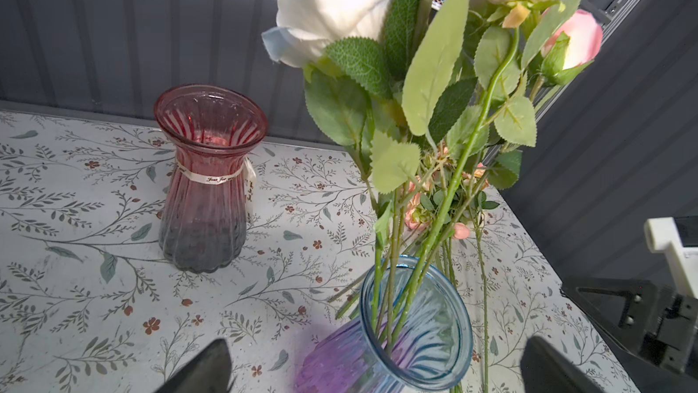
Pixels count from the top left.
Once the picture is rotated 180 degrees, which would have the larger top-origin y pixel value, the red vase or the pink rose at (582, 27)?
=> The pink rose
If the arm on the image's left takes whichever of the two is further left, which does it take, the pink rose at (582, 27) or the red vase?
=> The red vase
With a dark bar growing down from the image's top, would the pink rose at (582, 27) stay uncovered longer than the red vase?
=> No
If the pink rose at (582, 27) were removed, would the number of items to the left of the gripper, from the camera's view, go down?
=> No
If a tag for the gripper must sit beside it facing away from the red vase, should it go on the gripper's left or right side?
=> Right
